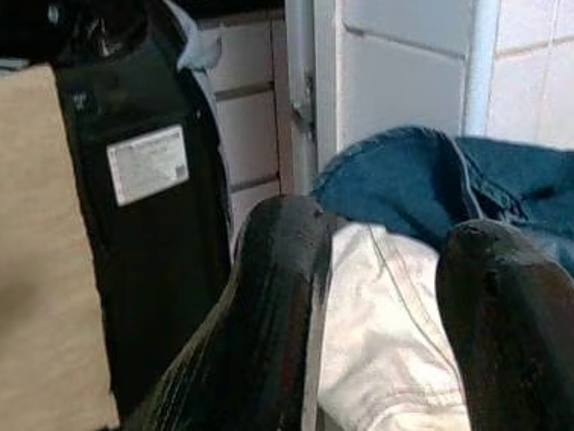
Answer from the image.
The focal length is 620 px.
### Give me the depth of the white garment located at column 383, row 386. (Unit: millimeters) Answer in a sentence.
The depth is 266 millimetres.

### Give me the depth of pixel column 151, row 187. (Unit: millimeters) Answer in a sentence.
The depth is 492 millimetres.

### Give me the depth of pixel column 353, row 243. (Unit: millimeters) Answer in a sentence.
The depth is 329 millimetres.

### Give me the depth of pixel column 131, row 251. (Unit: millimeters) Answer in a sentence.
The depth is 500 millimetres.

